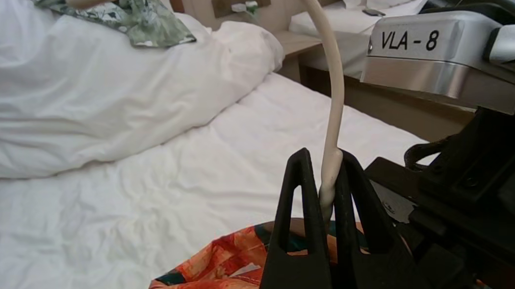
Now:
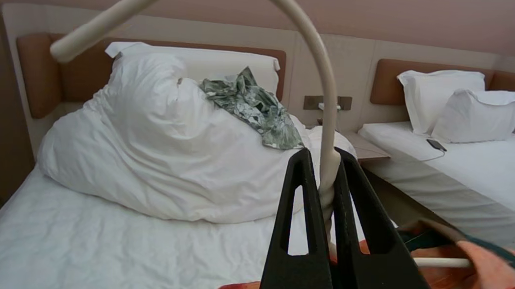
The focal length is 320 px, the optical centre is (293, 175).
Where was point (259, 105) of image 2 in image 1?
[117, 0]
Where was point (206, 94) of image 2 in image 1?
[33, 1]
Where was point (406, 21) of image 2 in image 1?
out of view
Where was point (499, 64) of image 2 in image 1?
out of view
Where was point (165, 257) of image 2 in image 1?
[44, 216]
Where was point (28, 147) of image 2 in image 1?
out of view
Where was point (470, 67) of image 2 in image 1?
out of view
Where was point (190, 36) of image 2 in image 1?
out of view
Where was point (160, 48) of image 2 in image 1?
out of view
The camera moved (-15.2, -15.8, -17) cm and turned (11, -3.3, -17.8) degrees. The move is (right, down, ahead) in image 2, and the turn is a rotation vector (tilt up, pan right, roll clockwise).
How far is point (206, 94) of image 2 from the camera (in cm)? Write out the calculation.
Same point in image 1: (33, 1)
Lens distortion: small
Corrected for the turn = (33, 1) rotated by (-11, 3.3, 17.8) degrees = (132, 21)
Disparity in x = 132 - 206 = -74 px
Pixels from centre = 132 - 293 = -161 px
Depth = (focal length × move right - pixels from centre × move ahead) / disparity = (320 × (-15.2) - (-161) × (-17)) / (-74) = (-4864 - 2737) / (-74) = -7601 / (-74) = 102.7 cm
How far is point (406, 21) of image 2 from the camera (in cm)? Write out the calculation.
Same point in image 1: out of view, so can't triangulate
Depth by eye ≈ 203.2 cm
